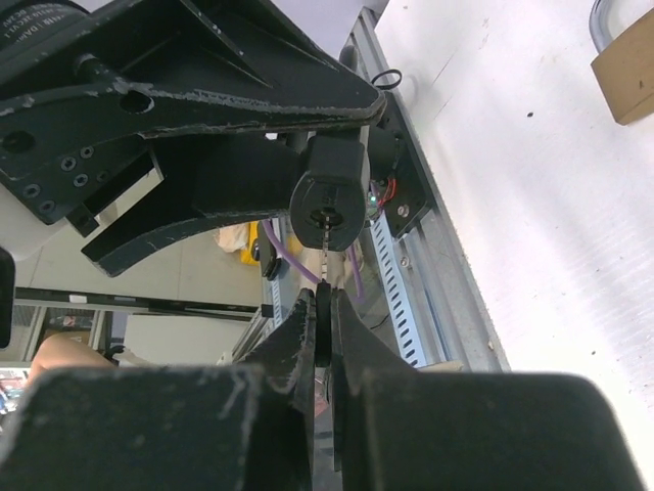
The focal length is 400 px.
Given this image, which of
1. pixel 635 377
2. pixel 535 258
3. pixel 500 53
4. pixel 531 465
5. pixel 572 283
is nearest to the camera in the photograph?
pixel 531 465

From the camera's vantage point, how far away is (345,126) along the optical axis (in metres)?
0.14

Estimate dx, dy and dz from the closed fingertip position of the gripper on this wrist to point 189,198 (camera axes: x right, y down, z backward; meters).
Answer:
(-0.063, -0.040, -0.035)

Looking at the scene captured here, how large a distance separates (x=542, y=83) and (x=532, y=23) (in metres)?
0.06

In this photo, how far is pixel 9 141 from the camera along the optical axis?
0.356ft

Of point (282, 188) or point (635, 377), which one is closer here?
point (282, 188)

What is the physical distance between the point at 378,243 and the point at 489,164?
0.18 meters

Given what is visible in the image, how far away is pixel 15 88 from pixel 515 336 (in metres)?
0.31

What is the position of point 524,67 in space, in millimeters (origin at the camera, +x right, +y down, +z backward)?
(161, -149, -323)

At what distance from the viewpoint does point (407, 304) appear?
42.4 centimetres

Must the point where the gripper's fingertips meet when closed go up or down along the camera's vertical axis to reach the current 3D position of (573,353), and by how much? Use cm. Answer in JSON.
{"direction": "down", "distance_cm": 5.0}

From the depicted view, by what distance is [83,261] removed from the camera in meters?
2.43

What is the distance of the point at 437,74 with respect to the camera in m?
0.43

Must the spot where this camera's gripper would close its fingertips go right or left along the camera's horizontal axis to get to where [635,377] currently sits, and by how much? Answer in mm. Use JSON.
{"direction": "right", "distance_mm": 175}

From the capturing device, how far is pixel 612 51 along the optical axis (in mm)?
244

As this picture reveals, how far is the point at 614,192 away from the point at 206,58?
248mm

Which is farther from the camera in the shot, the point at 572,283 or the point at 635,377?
the point at 572,283

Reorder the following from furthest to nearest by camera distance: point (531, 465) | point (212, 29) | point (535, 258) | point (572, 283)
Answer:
1. point (535, 258)
2. point (572, 283)
3. point (212, 29)
4. point (531, 465)

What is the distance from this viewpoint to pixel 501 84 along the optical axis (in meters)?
0.34

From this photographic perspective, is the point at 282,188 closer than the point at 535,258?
Yes

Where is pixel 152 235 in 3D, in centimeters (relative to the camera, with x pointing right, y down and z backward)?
(-8.0, -0.6, -18.0)

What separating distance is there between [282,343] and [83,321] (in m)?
2.74

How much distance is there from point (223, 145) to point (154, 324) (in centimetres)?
251.6

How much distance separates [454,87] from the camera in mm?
401

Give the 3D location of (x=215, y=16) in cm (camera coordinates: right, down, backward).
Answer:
(-4.2, -8.6, -14.6)

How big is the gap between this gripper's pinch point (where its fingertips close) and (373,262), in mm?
362

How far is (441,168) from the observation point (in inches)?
15.82
